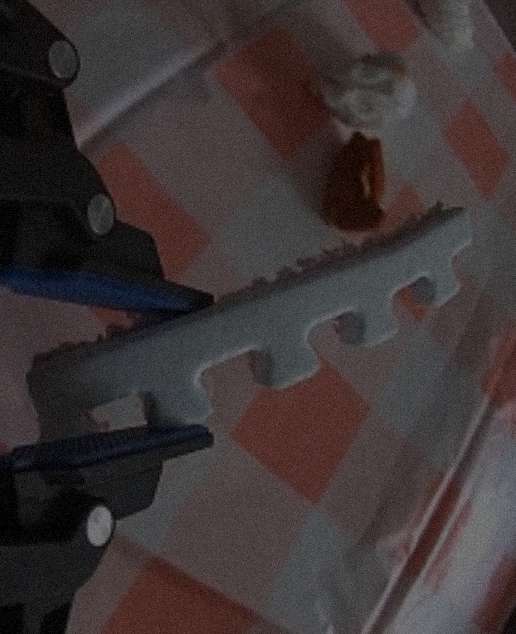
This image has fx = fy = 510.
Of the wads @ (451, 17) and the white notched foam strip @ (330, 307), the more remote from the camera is the wads.
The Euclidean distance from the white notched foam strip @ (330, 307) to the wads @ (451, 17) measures 11.1 inches.
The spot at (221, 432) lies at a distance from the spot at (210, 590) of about 2.6 inches.
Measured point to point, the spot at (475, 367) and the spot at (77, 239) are 10.1 inches apart.
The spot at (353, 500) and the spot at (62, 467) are 7.2 inches apart.
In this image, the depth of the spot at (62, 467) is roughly 2.9 inches.
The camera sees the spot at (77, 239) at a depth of 3.2 inches.
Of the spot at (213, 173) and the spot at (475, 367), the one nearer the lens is the spot at (213, 173).
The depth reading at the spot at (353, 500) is 9.0 inches.
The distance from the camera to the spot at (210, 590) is 7.3 inches.
